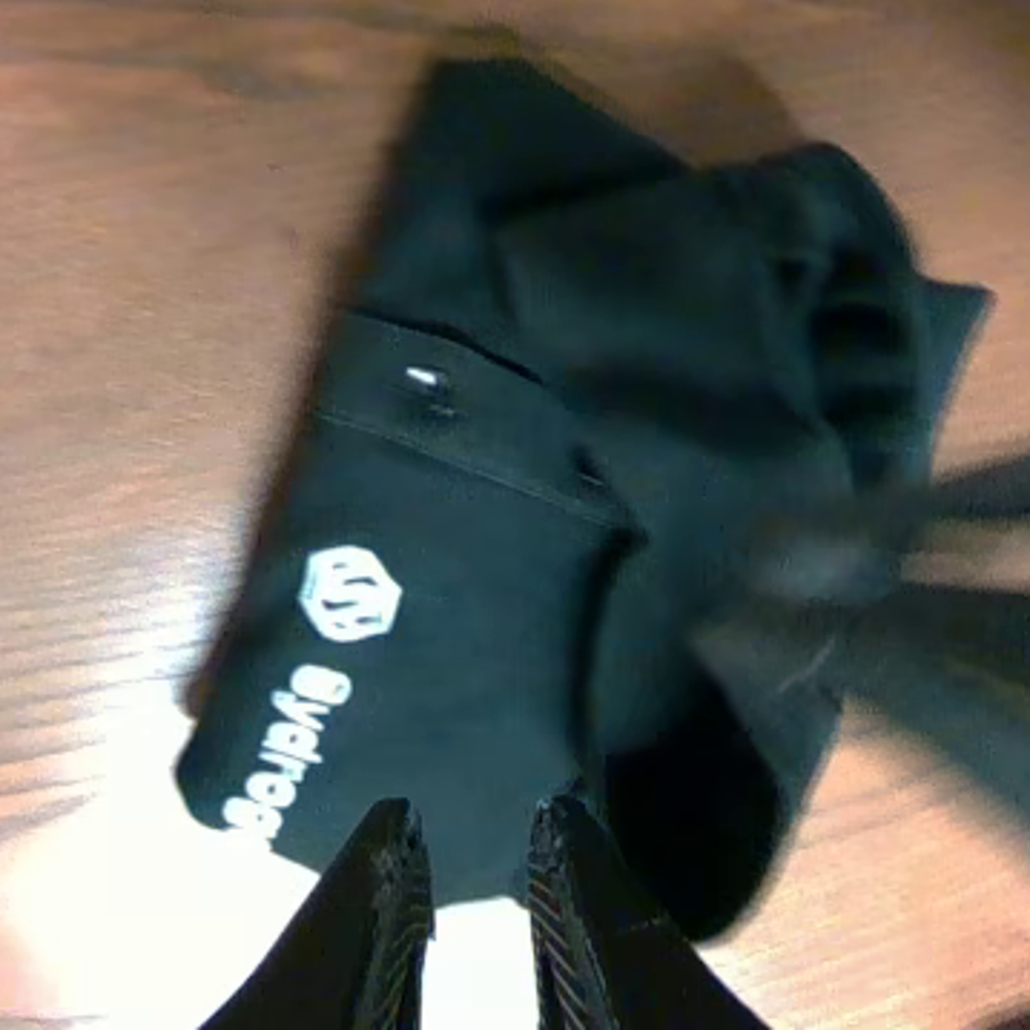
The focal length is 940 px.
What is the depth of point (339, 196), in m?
0.261
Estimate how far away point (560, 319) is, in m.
0.235
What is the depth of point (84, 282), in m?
0.250
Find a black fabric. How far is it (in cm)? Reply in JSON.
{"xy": [649, 339], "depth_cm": 23.4}
